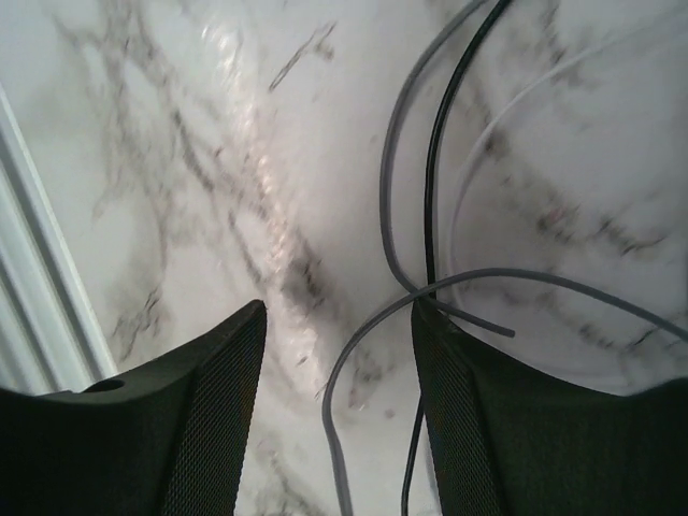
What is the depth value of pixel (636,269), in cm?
13.4 centimeters
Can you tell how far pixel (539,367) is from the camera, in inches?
5.9 inches
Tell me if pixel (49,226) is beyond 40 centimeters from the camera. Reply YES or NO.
NO
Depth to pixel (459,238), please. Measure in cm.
14.3 centimeters
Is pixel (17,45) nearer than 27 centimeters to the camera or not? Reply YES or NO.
YES
